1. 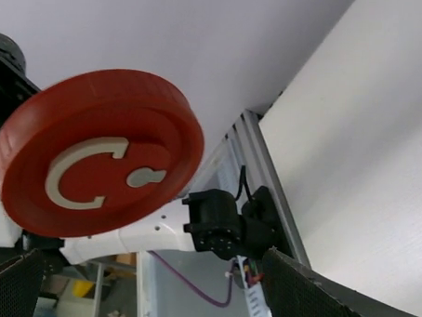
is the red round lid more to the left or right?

left

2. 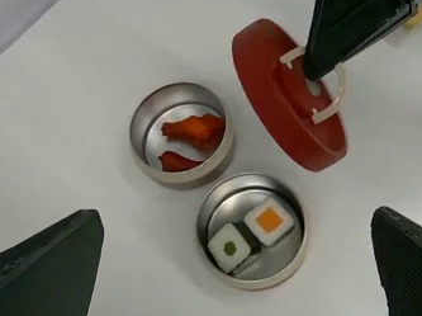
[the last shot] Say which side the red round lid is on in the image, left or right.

right

